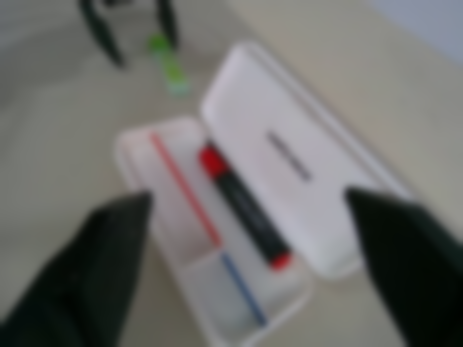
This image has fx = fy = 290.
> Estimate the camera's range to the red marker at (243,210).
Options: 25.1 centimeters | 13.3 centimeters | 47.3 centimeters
25.1 centimeters
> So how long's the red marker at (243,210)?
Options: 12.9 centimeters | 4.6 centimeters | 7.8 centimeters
12.9 centimeters
